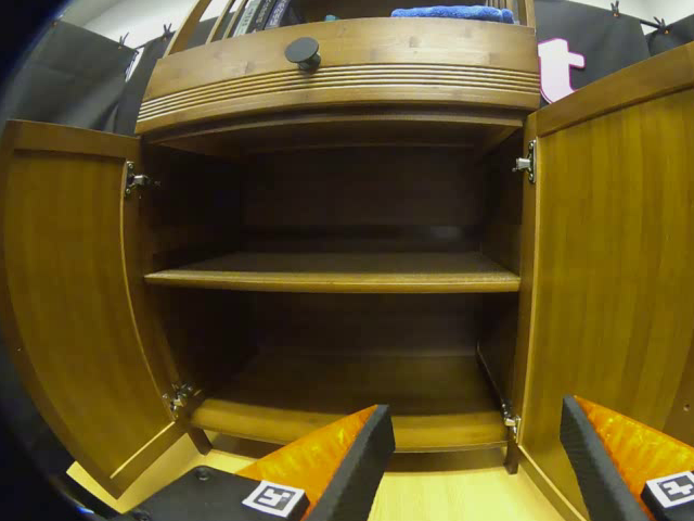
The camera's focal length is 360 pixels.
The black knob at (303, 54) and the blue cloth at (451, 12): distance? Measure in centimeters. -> I'd say 23.8 centimeters.
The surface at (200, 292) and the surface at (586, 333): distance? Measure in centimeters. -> I'd say 67.5 centimeters.
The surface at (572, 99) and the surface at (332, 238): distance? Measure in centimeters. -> I'd say 63.3 centimeters.
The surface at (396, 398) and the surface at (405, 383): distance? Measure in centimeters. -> I'd say 6.9 centimeters.
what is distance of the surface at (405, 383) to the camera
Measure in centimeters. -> 69.1 centimeters, roughly.
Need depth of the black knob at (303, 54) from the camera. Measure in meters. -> Its depth is about 0.344 meters.
